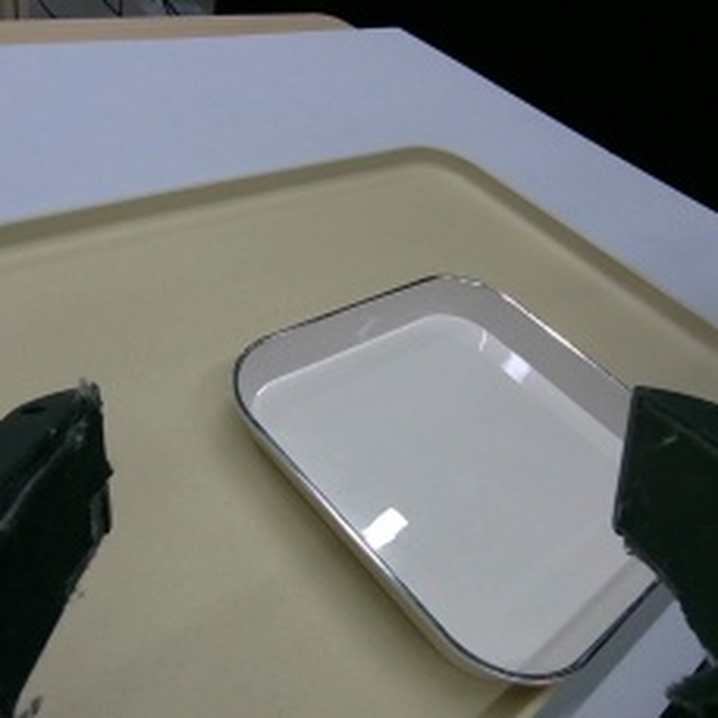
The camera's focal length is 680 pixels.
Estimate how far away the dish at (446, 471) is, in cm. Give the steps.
Actual size ≈ 15.7 cm
Opposite edges: (349, 308), (622, 619)
Apparent size = √((622 - 349)² + (619 - 308)²) = 414 px
Depth = focal length × actual size / apparent size = 680 × 15.7 / 414 = 25.8 cm
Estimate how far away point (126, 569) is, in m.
0.199
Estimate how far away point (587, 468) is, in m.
0.275
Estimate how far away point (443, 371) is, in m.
0.300
